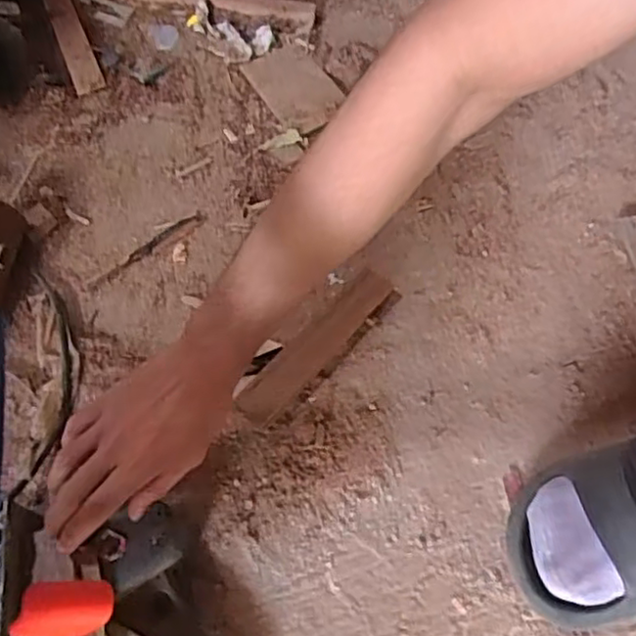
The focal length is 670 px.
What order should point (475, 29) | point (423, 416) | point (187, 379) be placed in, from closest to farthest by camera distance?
point (475, 29) → point (187, 379) → point (423, 416)

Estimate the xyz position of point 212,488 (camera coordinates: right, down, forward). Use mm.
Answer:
(-87, 140, 557)

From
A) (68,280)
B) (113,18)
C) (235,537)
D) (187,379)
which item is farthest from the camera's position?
(113,18)

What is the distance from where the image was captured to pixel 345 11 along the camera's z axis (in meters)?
0.879

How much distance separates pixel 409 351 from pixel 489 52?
0.357m

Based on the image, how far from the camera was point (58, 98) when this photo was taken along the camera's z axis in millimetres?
799

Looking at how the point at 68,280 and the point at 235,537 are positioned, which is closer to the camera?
the point at 235,537

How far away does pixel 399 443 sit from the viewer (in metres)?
0.578

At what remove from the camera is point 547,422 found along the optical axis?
58.3 centimetres

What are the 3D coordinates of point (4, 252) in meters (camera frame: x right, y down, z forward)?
(-0.300, -0.062, 0.629)

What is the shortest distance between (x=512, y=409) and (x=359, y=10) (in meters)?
0.586

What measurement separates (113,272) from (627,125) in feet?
1.931

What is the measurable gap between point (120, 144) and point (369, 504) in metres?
0.498

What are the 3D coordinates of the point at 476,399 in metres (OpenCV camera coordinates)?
(0.139, 0.072, 0.598)

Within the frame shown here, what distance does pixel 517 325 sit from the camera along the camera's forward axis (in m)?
0.633

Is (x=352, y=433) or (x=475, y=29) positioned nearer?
(x=475, y=29)

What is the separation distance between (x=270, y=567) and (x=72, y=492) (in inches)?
6.45

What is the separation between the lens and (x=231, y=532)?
0.539 m

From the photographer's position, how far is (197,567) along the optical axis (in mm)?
521

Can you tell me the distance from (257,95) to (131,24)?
0.809 feet

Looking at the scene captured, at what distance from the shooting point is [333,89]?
0.783 metres

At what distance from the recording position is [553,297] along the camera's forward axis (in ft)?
2.133

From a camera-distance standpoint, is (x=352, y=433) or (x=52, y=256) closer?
(x=352, y=433)
